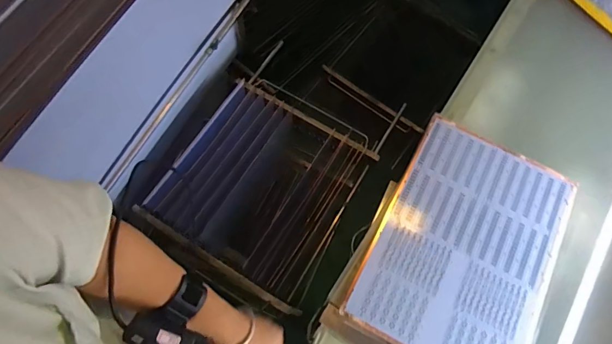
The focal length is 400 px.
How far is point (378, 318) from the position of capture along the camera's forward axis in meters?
0.597

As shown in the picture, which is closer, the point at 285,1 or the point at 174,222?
the point at 174,222

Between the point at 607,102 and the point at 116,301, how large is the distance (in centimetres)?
98.9

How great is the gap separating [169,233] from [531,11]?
91.5cm

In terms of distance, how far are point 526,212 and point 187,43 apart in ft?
2.443

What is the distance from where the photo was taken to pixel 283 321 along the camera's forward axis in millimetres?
1113

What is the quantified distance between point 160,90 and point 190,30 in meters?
0.144

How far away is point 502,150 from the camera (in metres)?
0.711

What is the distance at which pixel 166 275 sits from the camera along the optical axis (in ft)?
1.499

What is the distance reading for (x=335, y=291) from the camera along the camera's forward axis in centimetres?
61.5

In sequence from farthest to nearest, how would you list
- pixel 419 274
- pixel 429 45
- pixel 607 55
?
pixel 429 45, pixel 607 55, pixel 419 274

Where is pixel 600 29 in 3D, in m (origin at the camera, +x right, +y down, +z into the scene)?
(0.605, -0.293, 0.821)

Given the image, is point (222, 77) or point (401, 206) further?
point (222, 77)

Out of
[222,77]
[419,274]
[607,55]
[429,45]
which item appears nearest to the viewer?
[419,274]

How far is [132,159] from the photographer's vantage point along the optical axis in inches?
33.21

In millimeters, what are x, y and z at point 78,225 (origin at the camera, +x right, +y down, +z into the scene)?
(-196, 46, 344)

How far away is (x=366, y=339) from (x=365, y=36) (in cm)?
116.5

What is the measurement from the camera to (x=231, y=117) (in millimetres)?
963

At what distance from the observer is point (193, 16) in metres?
0.855

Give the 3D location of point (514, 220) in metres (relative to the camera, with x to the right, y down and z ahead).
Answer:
(0.344, 0.080, 0.661)

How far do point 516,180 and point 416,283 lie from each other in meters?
0.253

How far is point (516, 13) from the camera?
0.827 meters

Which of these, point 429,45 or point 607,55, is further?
point 429,45
